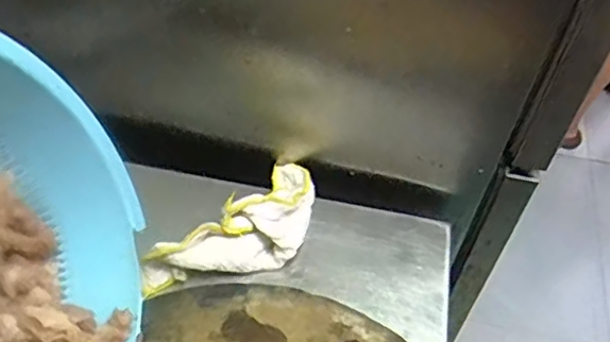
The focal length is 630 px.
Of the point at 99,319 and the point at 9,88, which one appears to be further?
the point at 99,319

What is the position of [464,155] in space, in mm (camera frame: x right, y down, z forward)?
(168, -16, 666)

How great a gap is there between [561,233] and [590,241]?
76mm

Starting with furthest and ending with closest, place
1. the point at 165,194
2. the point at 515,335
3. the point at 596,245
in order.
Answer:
the point at 596,245 > the point at 515,335 > the point at 165,194

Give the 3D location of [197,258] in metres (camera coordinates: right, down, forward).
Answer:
(-0.106, 0.086, 0.622)

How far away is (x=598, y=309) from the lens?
1.54m

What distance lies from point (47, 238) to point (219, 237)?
0.16 m

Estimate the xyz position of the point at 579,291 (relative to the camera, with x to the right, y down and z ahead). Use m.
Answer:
(0.680, 0.298, 1.569)

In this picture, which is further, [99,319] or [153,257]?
[153,257]

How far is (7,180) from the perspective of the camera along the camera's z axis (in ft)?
1.71

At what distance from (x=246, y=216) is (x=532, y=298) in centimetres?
113.9

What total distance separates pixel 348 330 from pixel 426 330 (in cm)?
9.3

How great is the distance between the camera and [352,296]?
0.64 m

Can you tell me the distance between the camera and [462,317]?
891 millimetres

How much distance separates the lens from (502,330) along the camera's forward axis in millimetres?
1497

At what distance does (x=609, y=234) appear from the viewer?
5.497 feet

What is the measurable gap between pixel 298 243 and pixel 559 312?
3.665 feet

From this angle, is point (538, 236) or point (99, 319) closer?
point (99, 319)

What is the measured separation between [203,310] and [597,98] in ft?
5.31

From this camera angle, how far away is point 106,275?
0.55 m

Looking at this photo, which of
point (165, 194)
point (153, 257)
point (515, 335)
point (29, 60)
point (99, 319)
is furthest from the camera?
point (515, 335)

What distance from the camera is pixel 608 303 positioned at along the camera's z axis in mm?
1552

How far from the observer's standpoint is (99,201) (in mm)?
537
